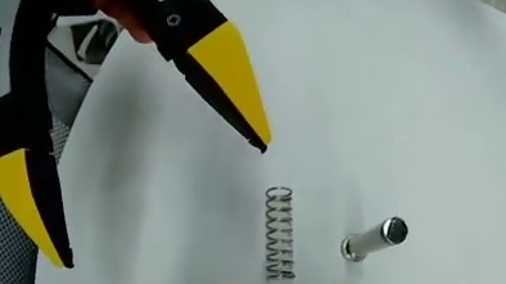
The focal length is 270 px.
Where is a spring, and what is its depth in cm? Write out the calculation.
Position in the image: (278, 197)
Endpoints: (277, 186), (280, 278)
Span in pixels = sqrt((280 - 277)**2 + (278 - 186)**2) = 92 px
True span ~ 5.5 cm
Distance from the camera = focal length * true span / span in pixels = 270 * 5.5 / 92 = 16.1 cm
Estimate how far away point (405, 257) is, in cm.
15.1
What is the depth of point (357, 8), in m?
0.26
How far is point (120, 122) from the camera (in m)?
0.18
